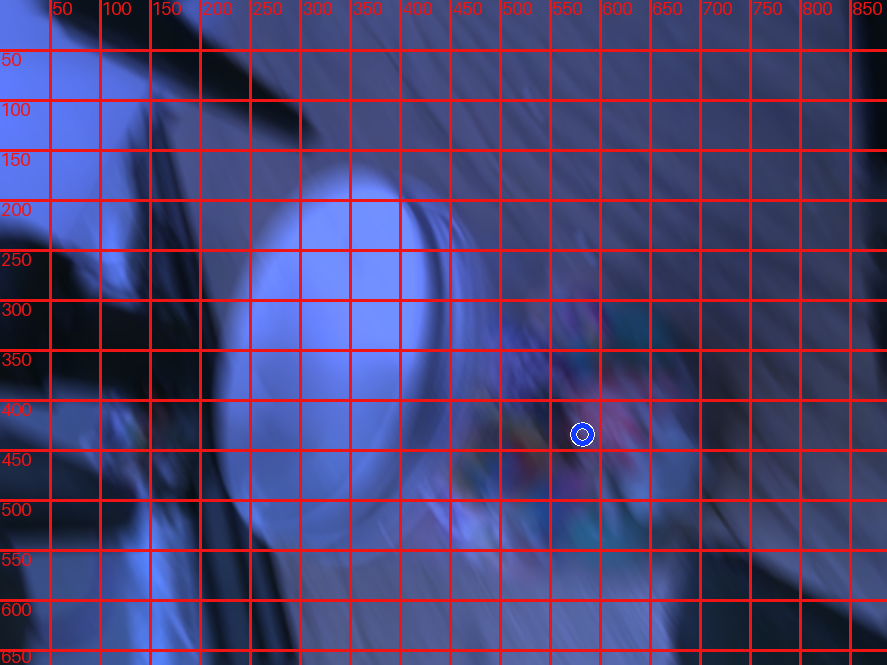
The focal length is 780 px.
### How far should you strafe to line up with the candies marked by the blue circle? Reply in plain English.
Probably 2.2 inches right.

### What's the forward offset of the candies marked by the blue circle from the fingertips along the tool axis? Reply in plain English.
Approx. 3.3 inches.

